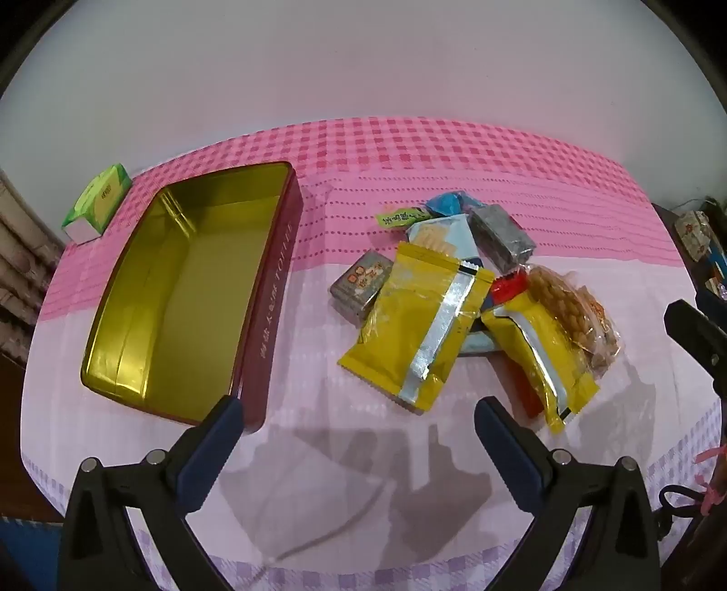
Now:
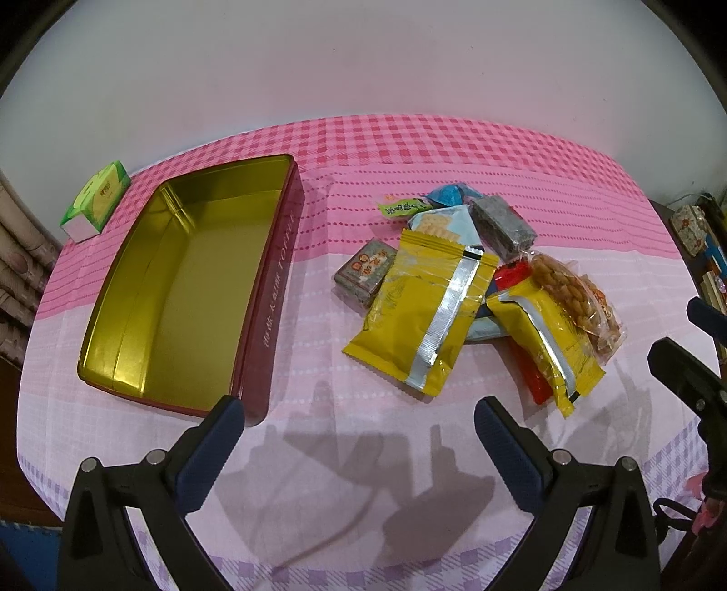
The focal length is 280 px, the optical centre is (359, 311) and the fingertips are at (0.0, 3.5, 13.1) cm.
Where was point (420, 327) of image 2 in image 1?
[413, 342]
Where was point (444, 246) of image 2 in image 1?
[439, 260]
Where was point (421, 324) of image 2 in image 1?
[415, 339]
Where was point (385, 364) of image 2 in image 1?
[379, 377]
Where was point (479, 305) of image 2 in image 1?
[473, 320]
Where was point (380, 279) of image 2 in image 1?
[375, 292]
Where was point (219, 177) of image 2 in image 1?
[219, 183]
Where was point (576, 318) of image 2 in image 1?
[572, 334]
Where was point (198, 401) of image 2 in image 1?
[198, 411]
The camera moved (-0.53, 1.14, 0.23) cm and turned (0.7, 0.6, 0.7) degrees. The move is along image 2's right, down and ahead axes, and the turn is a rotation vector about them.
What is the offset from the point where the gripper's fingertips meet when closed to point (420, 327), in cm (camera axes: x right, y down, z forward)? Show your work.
In image 1: (413, 342)
Lens distortion: small
With the camera's turn undone = (413, 342) rotated by (-0.7, -0.6, -0.7) degrees = (410, 345)
Parallax in y = 345 − 327 = 18 px
Pixels from centre = 345 − 311 = 34 px
Depth = (focal length × move down − pixels from centre × move ahead) ÷ parallax = (280 × 1.14 − 34 × 0.23) ÷ 18 = (319.2 − 7.82) ÷ 18 = 311.38 ÷ 18 = 17.3 cm
Right of the camera = (x − centre x) × depth ÷ focal length = (420 − 359) × 17.3 ÷ 280 = 3.8 cm
Down from the camera = (y − centre y) × depth ÷ focal length = (327 − 311) × 17.3 ÷ 280 = 1.0 cm
From the fingertips = (right, down, depth) − fingertips = (3.8, 1.0, 17.3) − (0.0, 3.5, 13.1) = (3.8, -2.5, 4.2) cm
Between the fingers? no
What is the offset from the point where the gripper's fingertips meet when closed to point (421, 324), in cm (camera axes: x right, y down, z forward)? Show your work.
In image 1: (415, 339)
Lens distortion: small
With the camera's turn undone = (415, 339) rotated by (-0.7, -0.6, -0.7) degrees = (412, 342)
Parallax in y = 342 − 324 = 18 px
Pixels from centre = 342 − 311 = 31 px
Depth = (focal length × move down − pixels from centre × move ahead) ÷ parallax = (280 × 1.14 − 31 × 0.23) ÷ 18 = (319.2 − 7.13) ÷ 18 = 312.07 ÷ 18 = 17.3 cm
Right of the camera ≈ 4.0 cm
Down from the camera ≈ 0.8 cm
From the fingertips = (right, down, depth) − fingertips = (4.0, 0.8, 17.3) − (0.0, 3.5, 13.1) = (4.0, -2.7, 4.2) cm
Between the fingers? no
